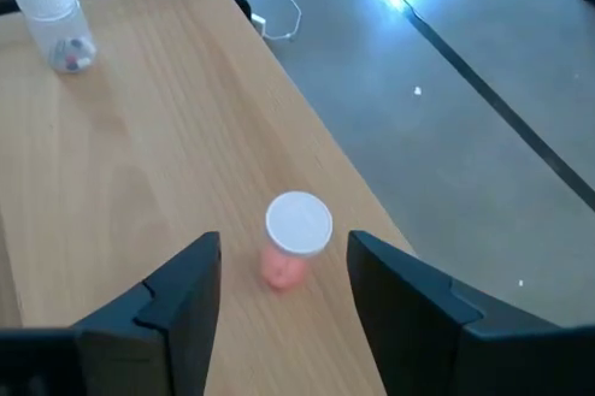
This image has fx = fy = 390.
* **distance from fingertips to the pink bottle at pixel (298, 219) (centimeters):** 4.4
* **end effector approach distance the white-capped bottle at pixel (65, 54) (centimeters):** 17.5
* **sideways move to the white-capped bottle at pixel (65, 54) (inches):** 5.4 to the left
